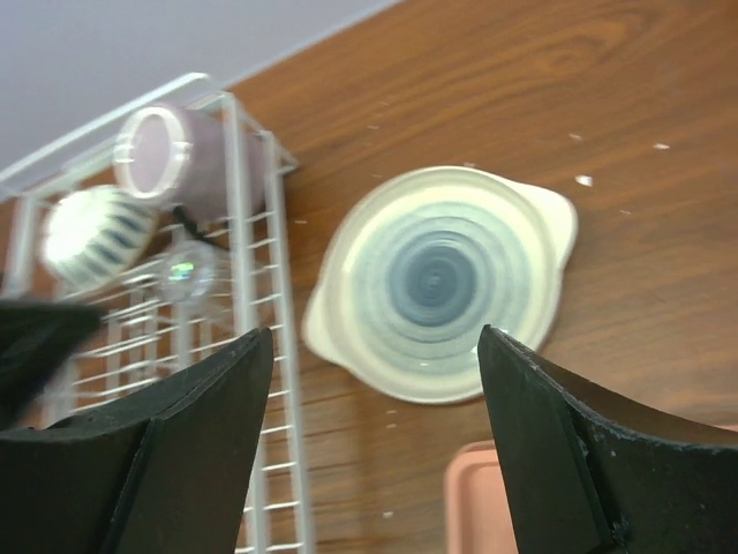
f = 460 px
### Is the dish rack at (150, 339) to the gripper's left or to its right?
left

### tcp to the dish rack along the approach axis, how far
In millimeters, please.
172 millimetres

